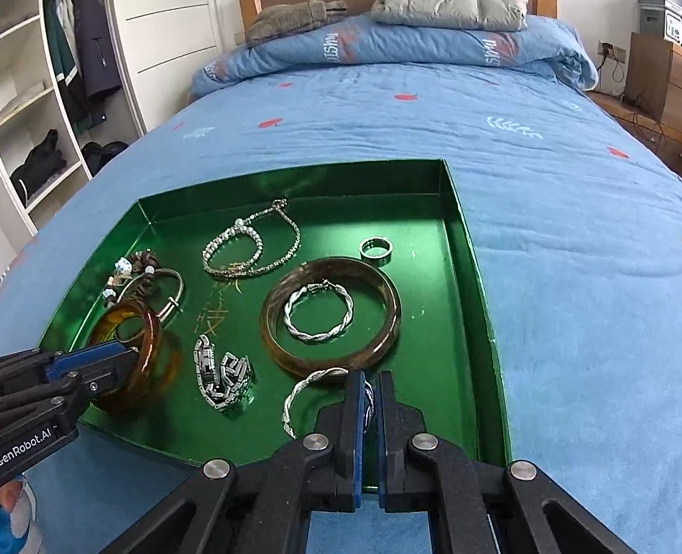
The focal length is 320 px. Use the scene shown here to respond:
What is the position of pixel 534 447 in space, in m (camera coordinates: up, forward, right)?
(-0.075, 0.106, 0.084)

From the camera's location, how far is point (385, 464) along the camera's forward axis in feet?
0.228

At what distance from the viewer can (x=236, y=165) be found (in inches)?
14.46

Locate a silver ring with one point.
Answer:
(376,247)

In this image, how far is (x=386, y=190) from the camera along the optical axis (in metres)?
0.246

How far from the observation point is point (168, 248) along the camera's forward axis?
0.254 m

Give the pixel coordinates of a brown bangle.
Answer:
(279, 342)

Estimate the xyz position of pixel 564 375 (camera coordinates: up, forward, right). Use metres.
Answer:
(-0.049, 0.127, 0.113)

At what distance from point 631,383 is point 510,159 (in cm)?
27.4

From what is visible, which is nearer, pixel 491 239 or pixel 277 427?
pixel 277 427

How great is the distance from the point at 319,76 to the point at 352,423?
0.997 m

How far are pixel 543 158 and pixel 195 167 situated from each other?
45.4cm

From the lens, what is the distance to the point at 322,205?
0.252m

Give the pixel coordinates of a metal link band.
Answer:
(222, 378)

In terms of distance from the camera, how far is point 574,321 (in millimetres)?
147

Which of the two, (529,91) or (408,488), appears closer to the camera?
(408,488)

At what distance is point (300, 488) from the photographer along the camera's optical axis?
59mm

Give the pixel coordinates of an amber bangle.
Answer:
(148,336)

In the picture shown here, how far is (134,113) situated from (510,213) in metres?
1.566

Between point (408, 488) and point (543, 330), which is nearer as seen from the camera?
point (408, 488)

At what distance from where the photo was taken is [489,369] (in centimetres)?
10.9

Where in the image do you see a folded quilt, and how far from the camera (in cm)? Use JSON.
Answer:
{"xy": [393, 42], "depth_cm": 85.0}

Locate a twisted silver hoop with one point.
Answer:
(305, 388)
